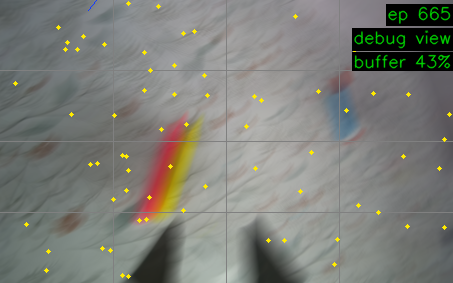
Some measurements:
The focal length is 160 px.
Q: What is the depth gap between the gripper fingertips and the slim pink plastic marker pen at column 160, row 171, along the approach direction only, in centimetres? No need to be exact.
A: 9cm.
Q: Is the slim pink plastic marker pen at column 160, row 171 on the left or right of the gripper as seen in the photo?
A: Left.
